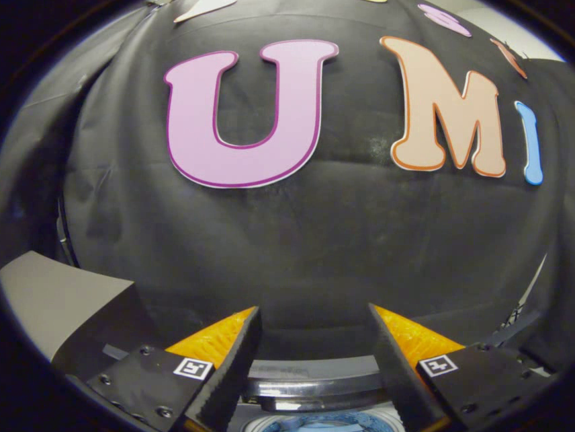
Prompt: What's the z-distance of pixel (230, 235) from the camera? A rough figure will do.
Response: Somewhere near 299 mm.

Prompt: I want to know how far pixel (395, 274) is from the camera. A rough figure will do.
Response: I'd estimate 289 mm.

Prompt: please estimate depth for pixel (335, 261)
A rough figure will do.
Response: I'd estimate 292 mm.

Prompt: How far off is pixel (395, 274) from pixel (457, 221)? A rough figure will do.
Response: roughly 139 mm

